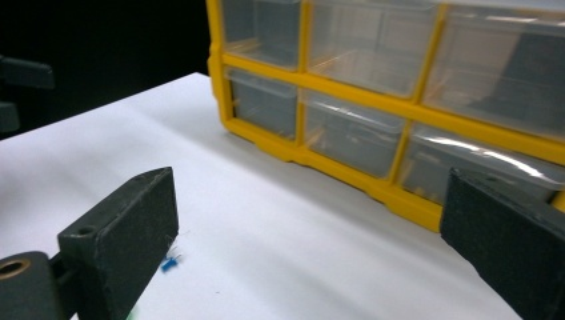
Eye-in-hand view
[request] How far is the surface at (x=156, y=144) from me, looking through this camera? (Unit: inches)
[reply] 16 in
[request] Determine the distance from the surface at (x=156, y=144) to the surface at (x=245, y=286). (Unit: inches)
[reply] 10 in
[request] How far does the camera sit from the surface at (x=291, y=234)? (Unit: inches)
[reply] 11 in
[request] Tell me how far into the scene the surface at (x=517, y=236) sits, measured from the camera. (Unit: inches)
[reply] 3 in
